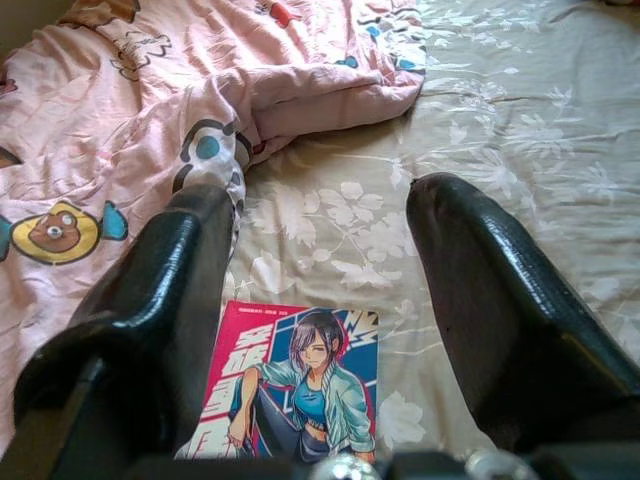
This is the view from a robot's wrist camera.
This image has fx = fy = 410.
Let me know the depth of the spot at pixel 246,172. 19.8in
What depth does the camera see the cover drawing at 290,385 at? 13.5in
The spot at pixel 24,256 closer than the spot at pixel 396,110? Return a boolean. true
what's the real distance the spot at pixel 246,172 to the cover drawing at 290,385 10.7in
The spot at pixel 342,268: less than 40in from camera? Return a boolean. true
Depth estimate for the spot at pixel 472,389, please. 3.0in
From this vantage point, how far off is the spot at pixel 42,311? 14.2in
